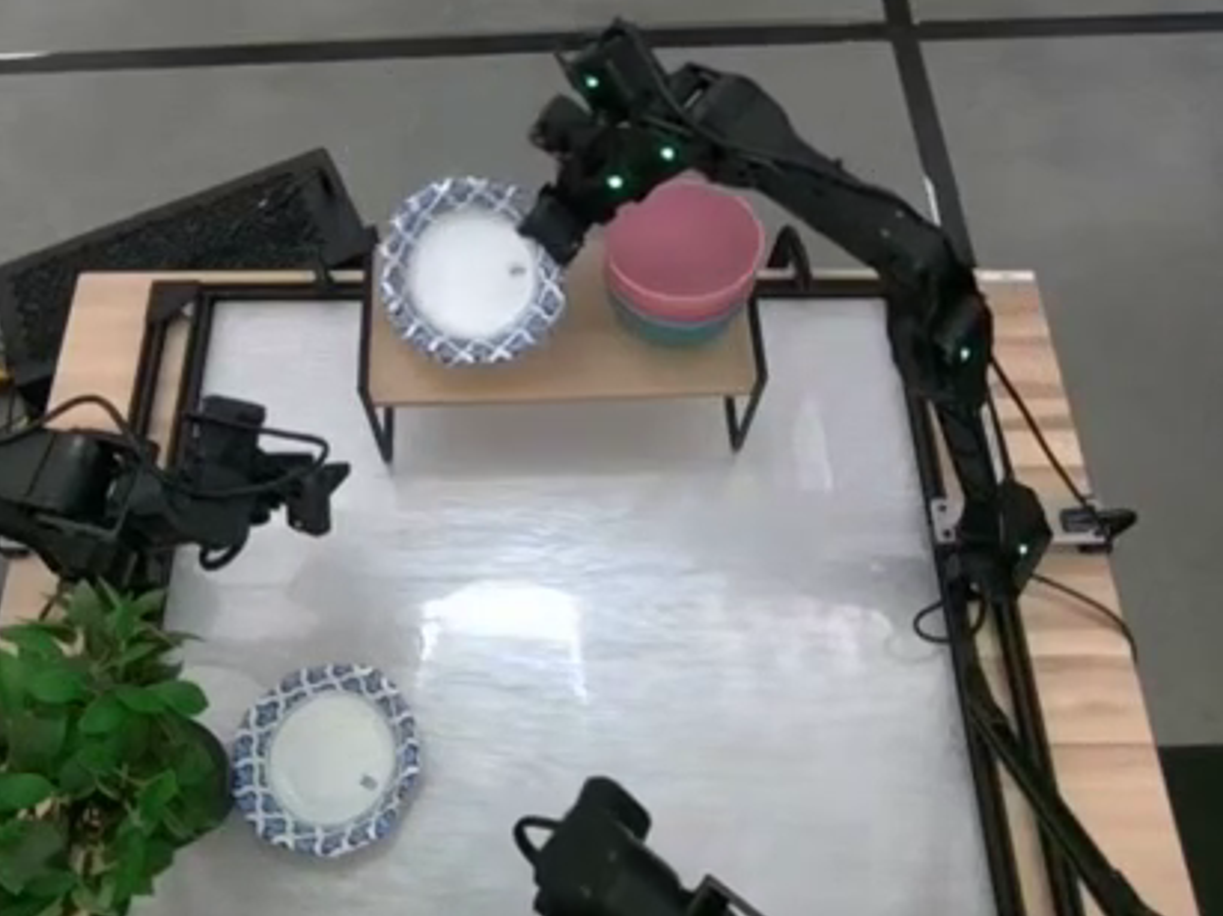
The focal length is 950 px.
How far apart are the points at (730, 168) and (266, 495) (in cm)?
47.4
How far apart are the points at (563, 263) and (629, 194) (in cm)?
8.6
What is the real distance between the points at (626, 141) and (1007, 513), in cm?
49.4
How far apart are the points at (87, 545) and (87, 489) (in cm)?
21.5
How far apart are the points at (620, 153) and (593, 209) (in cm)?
6.3
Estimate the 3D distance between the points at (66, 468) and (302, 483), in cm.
17.4
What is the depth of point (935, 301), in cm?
77.9
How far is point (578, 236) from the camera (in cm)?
83.9
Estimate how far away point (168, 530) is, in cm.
70.4
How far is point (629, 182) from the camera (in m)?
0.832
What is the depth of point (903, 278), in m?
0.730
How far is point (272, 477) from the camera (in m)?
0.822
